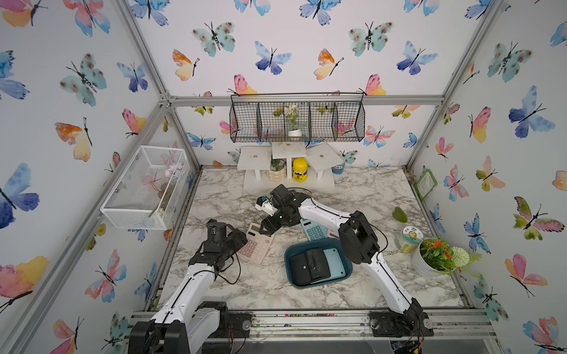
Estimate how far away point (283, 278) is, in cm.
85.7
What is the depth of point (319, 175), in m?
1.150
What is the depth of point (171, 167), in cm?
76.8
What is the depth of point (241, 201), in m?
1.087
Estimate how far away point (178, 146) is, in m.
1.088
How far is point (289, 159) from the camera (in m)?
1.067
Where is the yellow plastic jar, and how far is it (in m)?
(300, 165), 1.072 m
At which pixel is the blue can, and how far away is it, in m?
(338, 169), 1.168 m
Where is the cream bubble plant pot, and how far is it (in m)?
(277, 172), 1.100 m
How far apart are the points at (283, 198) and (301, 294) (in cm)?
36.2
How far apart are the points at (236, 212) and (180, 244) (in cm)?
26.5
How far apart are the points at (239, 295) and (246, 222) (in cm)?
31.0
